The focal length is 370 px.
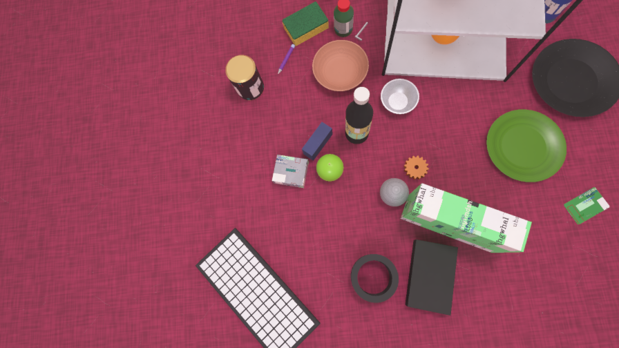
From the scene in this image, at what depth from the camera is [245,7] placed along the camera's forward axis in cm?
104.7

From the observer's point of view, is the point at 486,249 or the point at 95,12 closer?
the point at 486,249

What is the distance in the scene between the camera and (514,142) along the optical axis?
0.89 metres

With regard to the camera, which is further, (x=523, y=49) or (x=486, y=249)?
(x=523, y=49)

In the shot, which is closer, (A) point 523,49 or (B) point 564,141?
(B) point 564,141

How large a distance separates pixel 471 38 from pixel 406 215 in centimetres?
51.5

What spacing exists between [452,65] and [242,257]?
28.20 inches

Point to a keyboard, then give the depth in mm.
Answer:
[257,293], 856 mm

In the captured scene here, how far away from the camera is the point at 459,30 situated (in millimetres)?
766

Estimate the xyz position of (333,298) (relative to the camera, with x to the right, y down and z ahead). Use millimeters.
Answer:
(55, 290, 855)

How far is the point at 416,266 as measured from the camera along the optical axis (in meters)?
0.82

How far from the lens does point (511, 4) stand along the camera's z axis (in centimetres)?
76.9

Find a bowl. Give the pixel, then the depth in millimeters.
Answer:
(340,65), 978 millimeters

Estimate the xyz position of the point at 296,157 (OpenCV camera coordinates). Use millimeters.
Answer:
(-32, -40, 906)

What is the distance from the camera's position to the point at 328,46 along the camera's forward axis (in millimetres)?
967

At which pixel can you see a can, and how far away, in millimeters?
(244,77), 877 millimeters

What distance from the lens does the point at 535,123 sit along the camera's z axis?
89.4 cm

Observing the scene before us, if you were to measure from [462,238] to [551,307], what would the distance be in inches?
9.77

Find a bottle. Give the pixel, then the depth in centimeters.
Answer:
[358, 117], 77.5 centimeters

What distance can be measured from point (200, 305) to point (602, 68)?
3.750 ft

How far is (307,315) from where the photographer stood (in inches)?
32.91
